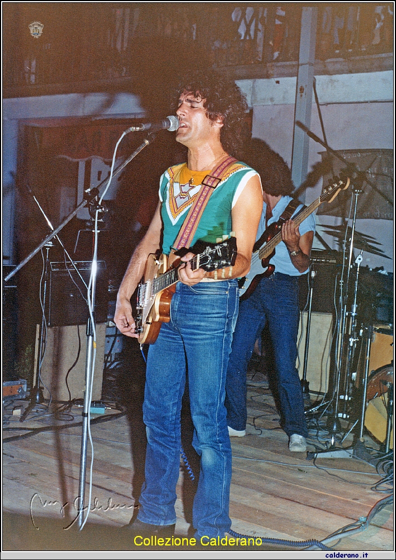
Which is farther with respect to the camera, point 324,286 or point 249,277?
point 324,286

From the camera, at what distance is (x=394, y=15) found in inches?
92.7

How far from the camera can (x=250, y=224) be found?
187cm

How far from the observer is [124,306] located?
7.11ft

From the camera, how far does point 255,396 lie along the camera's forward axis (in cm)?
422

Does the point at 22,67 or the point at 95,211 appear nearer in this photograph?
the point at 95,211

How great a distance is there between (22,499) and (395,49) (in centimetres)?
246

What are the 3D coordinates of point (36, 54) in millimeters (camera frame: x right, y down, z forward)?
(-1360, -1898, 4543)

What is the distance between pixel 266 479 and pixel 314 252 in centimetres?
203

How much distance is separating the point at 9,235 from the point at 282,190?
9.50ft

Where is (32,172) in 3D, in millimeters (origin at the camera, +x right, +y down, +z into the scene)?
(-1519, -990, 4953)

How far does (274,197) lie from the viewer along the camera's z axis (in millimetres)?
3434

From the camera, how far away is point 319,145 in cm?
470

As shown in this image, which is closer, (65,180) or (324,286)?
(324,286)

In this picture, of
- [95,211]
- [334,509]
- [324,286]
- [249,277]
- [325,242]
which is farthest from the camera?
[325,242]

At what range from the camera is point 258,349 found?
467 cm

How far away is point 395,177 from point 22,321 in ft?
8.92

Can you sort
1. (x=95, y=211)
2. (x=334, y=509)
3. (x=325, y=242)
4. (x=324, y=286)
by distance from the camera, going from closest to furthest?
(x=95, y=211) → (x=334, y=509) → (x=324, y=286) → (x=325, y=242)

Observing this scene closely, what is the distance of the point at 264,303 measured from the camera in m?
3.25

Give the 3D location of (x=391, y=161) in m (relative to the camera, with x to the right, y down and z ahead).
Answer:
(1.49, -0.92, 4.16)

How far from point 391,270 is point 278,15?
210cm

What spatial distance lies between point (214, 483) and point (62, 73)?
4165mm

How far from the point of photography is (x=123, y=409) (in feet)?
12.3
